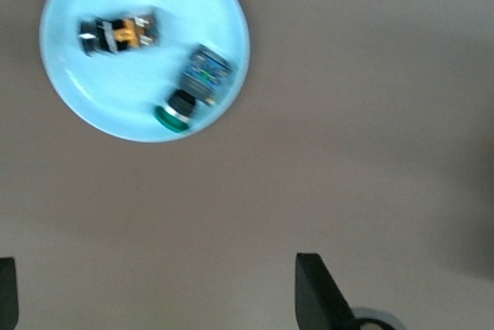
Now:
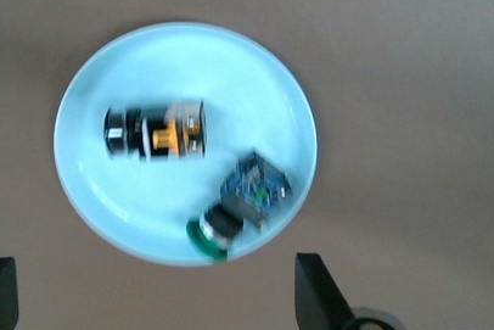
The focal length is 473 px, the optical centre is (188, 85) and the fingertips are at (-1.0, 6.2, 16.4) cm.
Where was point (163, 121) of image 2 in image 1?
[122, 19]
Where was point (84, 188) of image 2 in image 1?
[71, 88]
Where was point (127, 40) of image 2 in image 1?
out of view
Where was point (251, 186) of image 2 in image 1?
[197, 69]
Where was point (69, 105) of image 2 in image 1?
[51, 21]
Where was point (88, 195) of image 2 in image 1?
[76, 95]
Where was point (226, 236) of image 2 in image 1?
[186, 114]
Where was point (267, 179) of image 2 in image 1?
[209, 63]
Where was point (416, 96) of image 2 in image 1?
out of view
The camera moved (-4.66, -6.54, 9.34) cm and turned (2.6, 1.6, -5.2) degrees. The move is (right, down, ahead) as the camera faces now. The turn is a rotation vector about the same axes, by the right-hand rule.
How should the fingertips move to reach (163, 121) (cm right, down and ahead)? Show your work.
Match in image 1: (122, 19)
Lens distortion: small
Without the rotation = (122, 19) rotated by (-2.6, -1.6, 5.2) degrees = (114, 34)
Parallax in y = 34 - 121 = -87 px
Pixels from centre = 34 - 85 = -51 px
Depth = (focal length · move down - pixels from centre · move ahead) / parallax = (473 · (-6.54) - (-51) · 9.34) / (-87) = (-3093.42 - (-476.34)) / (-87) = -2617.08 / (-87) = 30.1 cm
Right of the camera = (x - centre x) · depth / focal length = (163 - 188) · 30.1 / 473 = -1.6 cm
Down from the camera = (y - centre y) · depth / focal length = (121 - 85) · 30.1 / 473 = 2.3 cm
From the fingertips = (right, down, depth) - fingertips = (-1.6, 2.3, 30.1) - (-1.0, 6.2, 16.4) = (-0.6, -3.9, 13.7) cm
If I closed now, would that point be between the fingertips? no
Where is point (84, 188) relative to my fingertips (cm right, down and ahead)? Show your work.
Match in image 1: (71, 88)
Lens distortion: small
Without the rotation = (71, 88) rotated by (-2.6, -1.6, 5.2) degrees = (56, 98)
Parallax in y = 98 - 188 = -90 px
Pixels from centre = 98 - 85 = 13 px
Depth = (focal length · move down - pixels from centre · move ahead) / parallax = (473 · (-6.54) - 13 · 9.34) / (-90) = (-3093.42 - 121.42) / (-90) = -3214.84 / (-90) = 35.7 cm
Right of the camera = (x - centre x) · depth / focal length = (84 - 188) · 35.7 / 473 = -7.8 cm
Down from the camera = (y - centre y) · depth / focal length = (188 - 85) · 35.7 / 473 = 7.8 cm
From the fingertips = (right, down, depth) - fingertips = (-7.8, 7.8, 35.7) - (-1.0, 6.2, 16.4) = (-6.8, 1.6, 19.3) cm
If I closed now, would that point be between the fingertips? no
